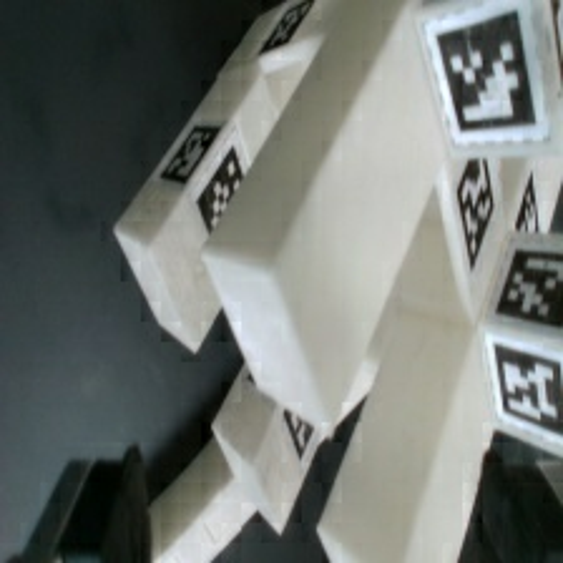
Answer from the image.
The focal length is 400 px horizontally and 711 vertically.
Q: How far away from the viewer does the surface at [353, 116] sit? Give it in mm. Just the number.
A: 102
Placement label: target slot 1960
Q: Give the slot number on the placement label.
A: Slot 1960
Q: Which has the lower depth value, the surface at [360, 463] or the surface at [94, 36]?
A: surface at [360, 463]
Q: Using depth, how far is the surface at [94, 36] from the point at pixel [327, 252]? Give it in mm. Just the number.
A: 138
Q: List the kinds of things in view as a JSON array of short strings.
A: ["white rectangular blocks", "black-and-white square markers", "black gripper fingers", "dark surface"]
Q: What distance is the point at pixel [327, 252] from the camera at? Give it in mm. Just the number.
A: 98
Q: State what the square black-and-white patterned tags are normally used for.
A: They are normally used to let a camera identify objects and track their position and orientation.
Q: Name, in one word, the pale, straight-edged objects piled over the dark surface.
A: Blocks
